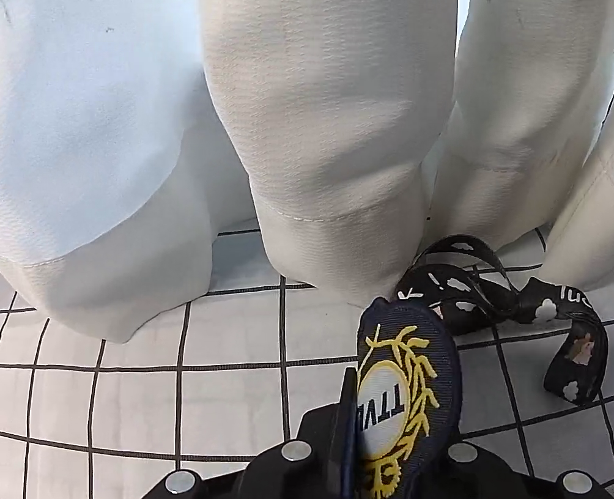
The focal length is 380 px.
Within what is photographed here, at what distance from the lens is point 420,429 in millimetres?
68

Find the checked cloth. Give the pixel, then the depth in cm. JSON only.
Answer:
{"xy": [134, 427], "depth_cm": 14.1}

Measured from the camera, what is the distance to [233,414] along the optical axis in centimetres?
14.2

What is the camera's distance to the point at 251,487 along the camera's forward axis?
0.200 ft

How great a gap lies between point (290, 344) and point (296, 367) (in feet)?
0.04

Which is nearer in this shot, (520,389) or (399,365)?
(399,365)

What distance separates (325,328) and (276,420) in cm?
4.7

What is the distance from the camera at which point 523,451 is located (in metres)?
0.12

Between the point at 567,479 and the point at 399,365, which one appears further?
the point at 399,365

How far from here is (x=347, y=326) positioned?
0.539ft

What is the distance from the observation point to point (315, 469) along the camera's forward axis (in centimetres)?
7.1

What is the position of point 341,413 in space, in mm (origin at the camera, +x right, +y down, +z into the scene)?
(8, 42, 89)

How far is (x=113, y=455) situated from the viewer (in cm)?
13.3

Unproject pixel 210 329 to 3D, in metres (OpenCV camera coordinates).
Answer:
(-0.046, 0.036, 0.168)

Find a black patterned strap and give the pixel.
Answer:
(507, 298)

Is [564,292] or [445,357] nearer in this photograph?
[445,357]

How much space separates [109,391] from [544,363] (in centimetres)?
20.5

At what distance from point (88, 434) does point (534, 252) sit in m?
0.25

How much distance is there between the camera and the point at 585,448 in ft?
0.35

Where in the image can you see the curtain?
[330,90]

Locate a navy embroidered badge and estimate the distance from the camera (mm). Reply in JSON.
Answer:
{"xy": [406, 414], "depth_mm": 73}
